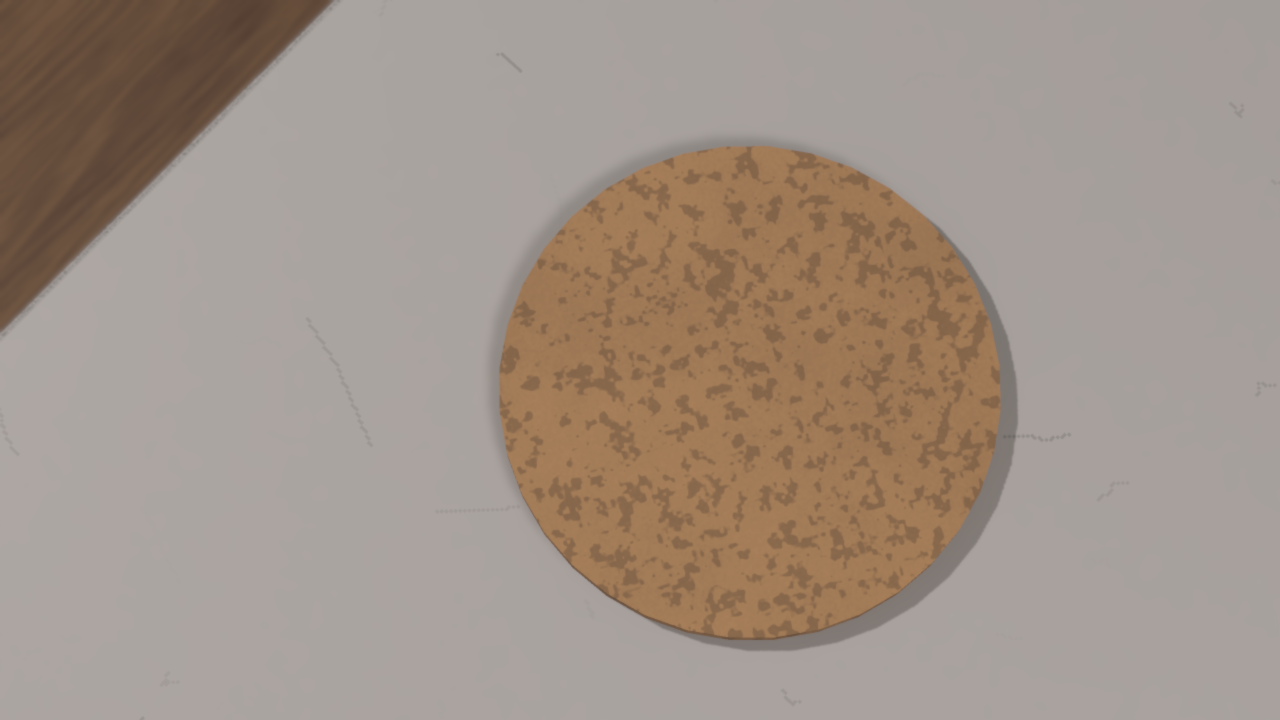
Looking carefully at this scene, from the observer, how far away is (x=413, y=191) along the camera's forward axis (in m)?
0.597

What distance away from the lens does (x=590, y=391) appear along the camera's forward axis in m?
0.585

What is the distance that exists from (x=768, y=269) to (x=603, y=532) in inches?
2.33

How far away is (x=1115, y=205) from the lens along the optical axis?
59.8 centimetres

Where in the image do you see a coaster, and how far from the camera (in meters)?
[749, 392], 0.586 meters

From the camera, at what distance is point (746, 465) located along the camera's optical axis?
58.3cm

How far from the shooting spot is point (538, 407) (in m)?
0.585

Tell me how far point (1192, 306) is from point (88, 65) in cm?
103.8

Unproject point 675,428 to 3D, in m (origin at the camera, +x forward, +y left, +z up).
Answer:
(0.584, -0.007, -0.013)

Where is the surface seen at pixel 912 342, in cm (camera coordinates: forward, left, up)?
(58.8, -5.1, 0.3)

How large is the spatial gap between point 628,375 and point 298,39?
0.093 m

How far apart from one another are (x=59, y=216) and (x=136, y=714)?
3.236 ft

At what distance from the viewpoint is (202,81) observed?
5.082ft

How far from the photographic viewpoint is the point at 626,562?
57.9 cm

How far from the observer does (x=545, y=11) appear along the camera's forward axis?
1.985 ft
